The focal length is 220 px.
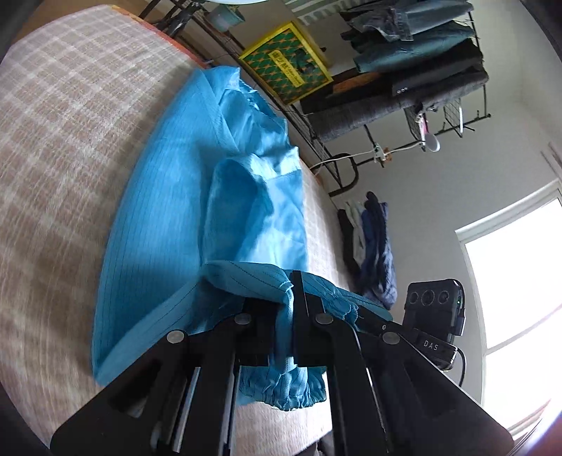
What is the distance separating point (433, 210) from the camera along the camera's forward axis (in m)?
1.21

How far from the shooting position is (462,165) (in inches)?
45.61

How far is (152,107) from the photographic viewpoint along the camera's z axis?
8.07 inches

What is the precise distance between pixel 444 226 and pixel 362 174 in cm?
80.8

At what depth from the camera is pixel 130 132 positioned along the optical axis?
0.17 metres

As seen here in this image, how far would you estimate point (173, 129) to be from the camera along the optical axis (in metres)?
0.20

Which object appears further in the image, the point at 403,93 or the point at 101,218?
the point at 403,93

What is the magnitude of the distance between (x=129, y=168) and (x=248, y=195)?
0.14m

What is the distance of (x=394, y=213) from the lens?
1380mm

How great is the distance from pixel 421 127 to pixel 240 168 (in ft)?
3.72

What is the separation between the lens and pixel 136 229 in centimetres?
14.3

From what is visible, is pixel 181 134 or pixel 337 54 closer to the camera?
pixel 181 134

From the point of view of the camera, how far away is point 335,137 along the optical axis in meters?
0.89

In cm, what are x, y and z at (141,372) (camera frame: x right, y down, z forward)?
(-4.6, 4.9, 4.6)

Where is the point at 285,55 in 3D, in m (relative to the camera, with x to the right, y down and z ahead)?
(0.011, -0.668, 0.680)

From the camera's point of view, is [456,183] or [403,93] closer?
[403,93]

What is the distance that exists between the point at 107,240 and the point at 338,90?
40.10 inches

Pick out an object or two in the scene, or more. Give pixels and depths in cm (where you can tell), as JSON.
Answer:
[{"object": "yellow box", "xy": [286, 68], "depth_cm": 73.4}, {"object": "checked bed cover", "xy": [53, 147]}, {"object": "bright window", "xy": [520, 281]}, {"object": "large blue pinstriped garment", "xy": [158, 218], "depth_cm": 16.8}, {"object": "clothes rack", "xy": [485, 100]}]
